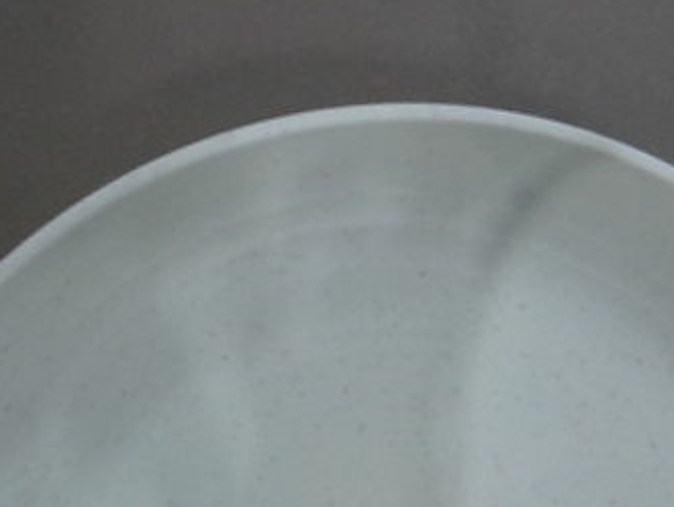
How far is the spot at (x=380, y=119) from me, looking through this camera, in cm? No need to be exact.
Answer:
Roughly 15 centimeters.
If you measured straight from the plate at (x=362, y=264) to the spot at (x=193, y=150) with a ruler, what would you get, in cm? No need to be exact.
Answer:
Roughly 4 centimeters.
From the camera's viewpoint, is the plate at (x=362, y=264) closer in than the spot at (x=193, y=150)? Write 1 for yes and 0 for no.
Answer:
0
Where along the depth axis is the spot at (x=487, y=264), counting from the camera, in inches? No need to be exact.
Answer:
Roughly 7 inches.
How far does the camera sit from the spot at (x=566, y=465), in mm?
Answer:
Roughly 184 millimeters.
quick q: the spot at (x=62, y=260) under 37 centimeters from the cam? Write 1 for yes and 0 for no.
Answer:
1
